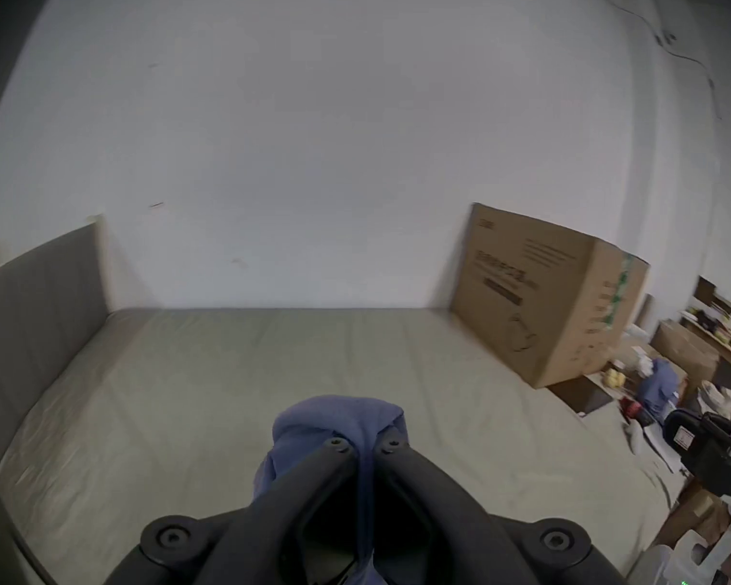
For this image, determine the depth of the spot at pixel (503, 463). Answer: The camera depth at the spot at pixel (503, 463) is 45.5 cm.
Length of the straight line joining the spot at pixel (365, 347) and the spot at pixel (474, 302)? Answer: The segment joining the spot at pixel (365, 347) and the spot at pixel (474, 302) has a length of 52.1 cm.
What's the z-distance of the spot at pixel (474, 302) from the camera? Answer: In this image, the depth of the spot at pixel (474, 302) is roughly 106.7 cm.
Depth reading at the spot at pixel (451, 228)? Answer: In this image, the depth of the spot at pixel (451, 228) is roughly 109.9 cm.
How much distance lies between the spot at pixel (517, 318) and the spot at pixel (451, 228), point to point? Answer: The spot at pixel (517, 318) and the spot at pixel (451, 228) sit about 46.8 cm from each other.
From the camera's point of view, is the spot at pixel (276, 144) more than 30 cm away? Answer: yes
Please tell me the depth of the spot at pixel (517, 318) as seen from the camera. Answer: From the lens, the spot at pixel (517, 318) is about 83.3 cm away.
